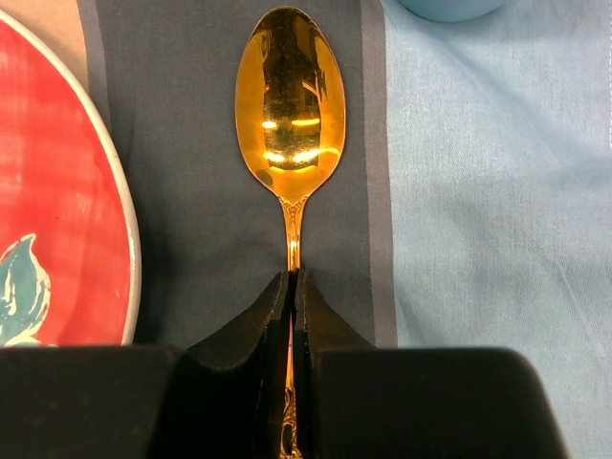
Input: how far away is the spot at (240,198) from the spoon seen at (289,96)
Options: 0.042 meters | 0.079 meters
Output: 0.042 meters
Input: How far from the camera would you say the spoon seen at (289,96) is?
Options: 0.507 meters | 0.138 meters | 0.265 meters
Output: 0.138 meters
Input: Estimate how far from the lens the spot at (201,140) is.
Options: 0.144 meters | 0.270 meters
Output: 0.144 meters
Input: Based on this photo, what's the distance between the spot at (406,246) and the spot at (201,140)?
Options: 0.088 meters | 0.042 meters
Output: 0.088 meters
